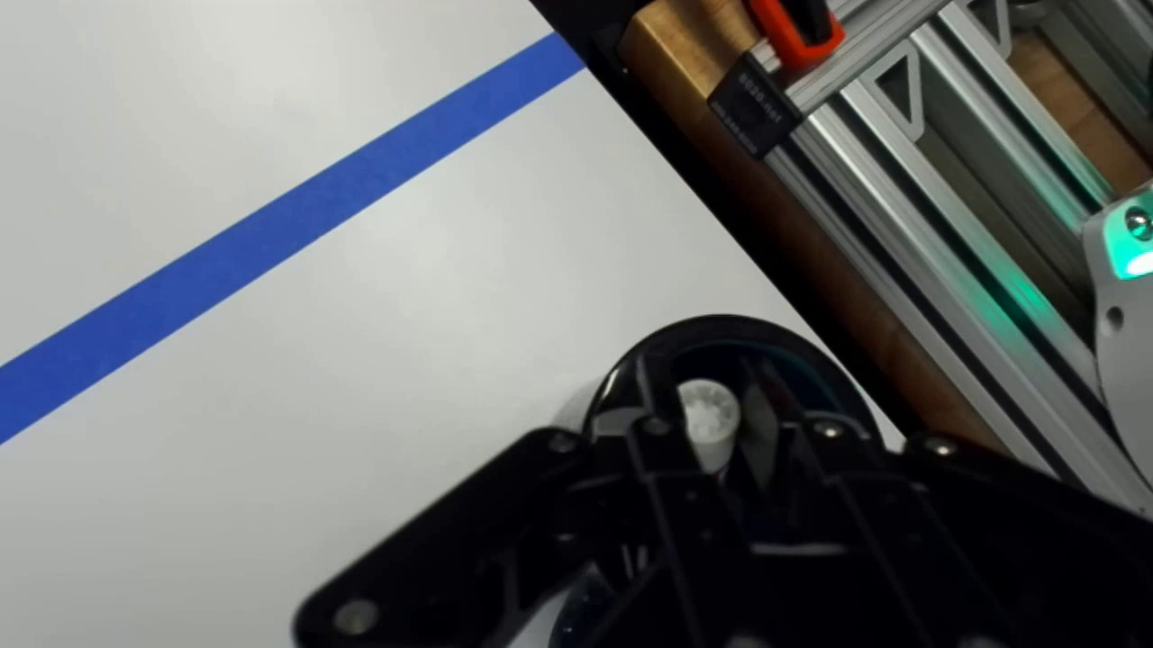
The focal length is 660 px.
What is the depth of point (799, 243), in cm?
32.2
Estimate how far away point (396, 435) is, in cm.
26.3
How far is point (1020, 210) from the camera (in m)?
0.314
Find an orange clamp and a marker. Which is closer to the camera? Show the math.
Orange clamp: at (798, 41), depth ≈ 27.0 cm
Marker: at (712, 415), depth ≈ 16.6 cm
Depths: 16.6 < 27.0
Answer: marker
